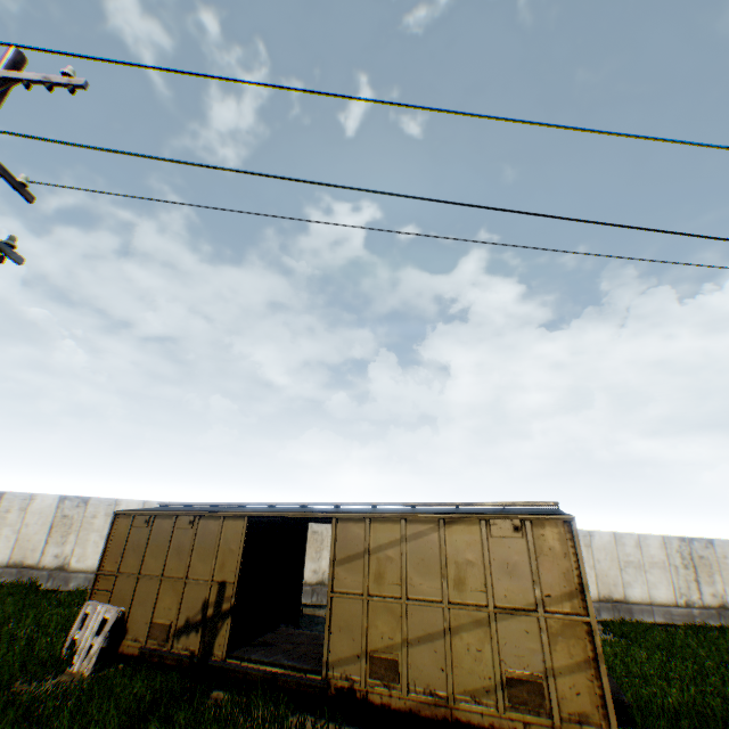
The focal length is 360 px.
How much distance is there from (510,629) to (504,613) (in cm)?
25

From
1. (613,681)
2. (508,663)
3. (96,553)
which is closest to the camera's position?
(508,663)

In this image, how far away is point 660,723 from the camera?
7582mm

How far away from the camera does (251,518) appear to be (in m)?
13.1

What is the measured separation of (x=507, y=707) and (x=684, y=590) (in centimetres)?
1676

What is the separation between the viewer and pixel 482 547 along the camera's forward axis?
7.45 meters

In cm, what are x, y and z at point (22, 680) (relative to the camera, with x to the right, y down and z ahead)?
(-778, 719, 829)

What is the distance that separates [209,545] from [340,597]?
13.3 ft

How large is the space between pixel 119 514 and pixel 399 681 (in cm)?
959

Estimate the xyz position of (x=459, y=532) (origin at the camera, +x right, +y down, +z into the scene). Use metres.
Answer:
(2.01, 3.55, 7.71)

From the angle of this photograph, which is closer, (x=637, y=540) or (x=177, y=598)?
(x=177, y=598)

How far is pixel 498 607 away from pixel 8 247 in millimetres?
9830

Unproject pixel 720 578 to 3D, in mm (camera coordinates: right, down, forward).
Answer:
(16708, 10025, 17109)

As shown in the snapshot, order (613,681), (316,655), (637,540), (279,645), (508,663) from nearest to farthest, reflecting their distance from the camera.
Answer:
1. (508,663)
2. (613,681)
3. (316,655)
4. (279,645)
5. (637,540)

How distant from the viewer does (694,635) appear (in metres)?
14.0

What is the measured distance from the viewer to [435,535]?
7.86 m

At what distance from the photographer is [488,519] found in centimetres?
761

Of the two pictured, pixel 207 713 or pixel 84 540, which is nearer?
pixel 207 713

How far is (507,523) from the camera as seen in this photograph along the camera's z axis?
742cm

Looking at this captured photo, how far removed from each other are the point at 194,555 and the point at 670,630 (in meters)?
18.0

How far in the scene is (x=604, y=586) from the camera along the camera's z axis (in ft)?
54.6

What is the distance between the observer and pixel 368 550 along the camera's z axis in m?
8.20

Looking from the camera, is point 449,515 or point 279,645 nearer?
point 449,515
